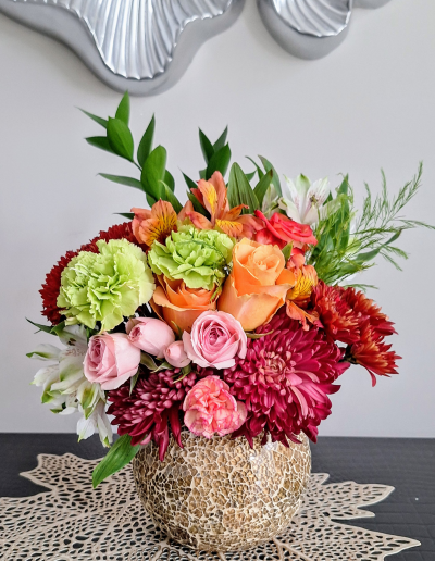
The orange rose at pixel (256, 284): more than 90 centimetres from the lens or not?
No

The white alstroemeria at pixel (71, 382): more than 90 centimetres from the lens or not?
No

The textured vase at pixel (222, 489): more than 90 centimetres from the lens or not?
No

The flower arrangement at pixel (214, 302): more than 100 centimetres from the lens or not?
No

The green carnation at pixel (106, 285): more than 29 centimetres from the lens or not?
Yes

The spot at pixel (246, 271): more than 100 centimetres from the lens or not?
No

